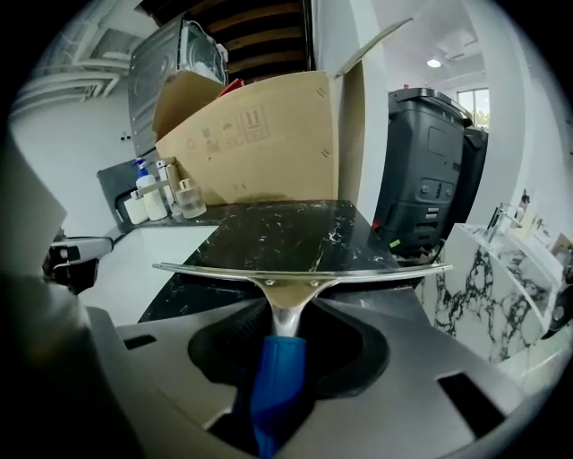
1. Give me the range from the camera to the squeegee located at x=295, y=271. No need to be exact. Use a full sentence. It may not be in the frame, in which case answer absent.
Along the camera's viewing axis, the squeegee located at x=295, y=271 is 15 cm out.
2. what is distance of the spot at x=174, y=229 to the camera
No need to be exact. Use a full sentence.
The distance from the camera to the spot at x=174, y=229 is 31 cm.
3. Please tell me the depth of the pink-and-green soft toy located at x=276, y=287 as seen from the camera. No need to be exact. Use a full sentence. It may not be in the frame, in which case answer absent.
absent
